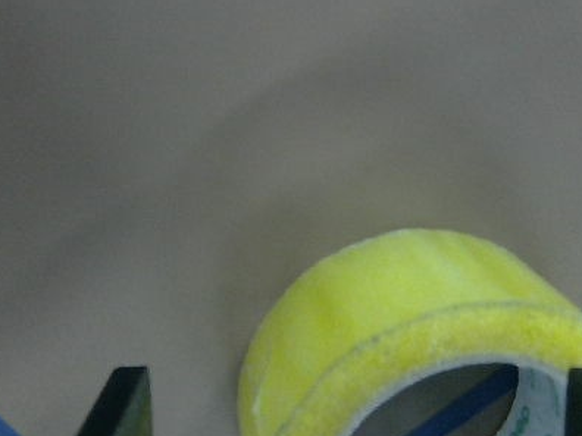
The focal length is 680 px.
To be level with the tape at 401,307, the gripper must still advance 13 mm.
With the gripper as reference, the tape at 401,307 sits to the right.
